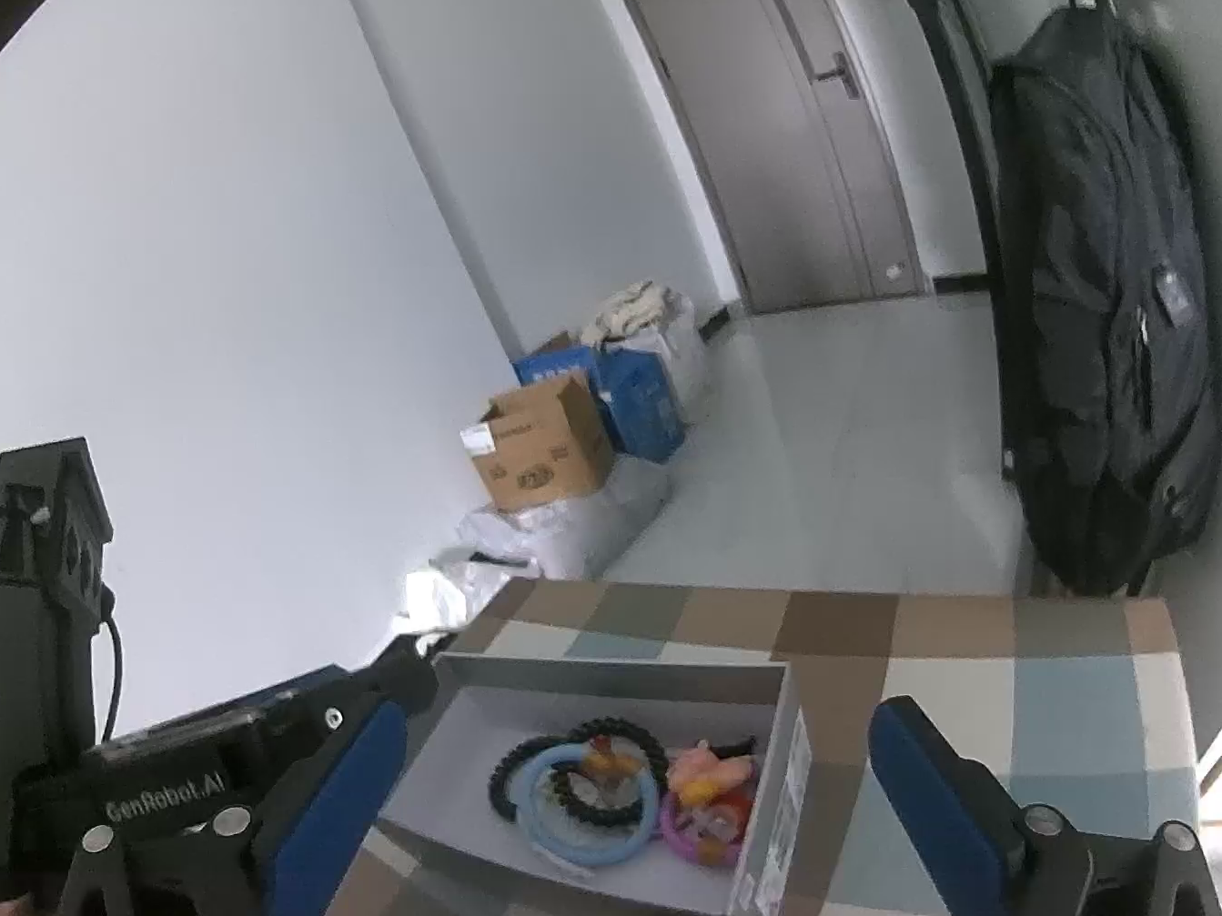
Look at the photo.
The box at (541,444) is placed, relative to the black backpack at (1113,436), to the left in this shot.
toward the black backpack at (1113,436), the camera-relative depth direction for the box at (541,444): closer
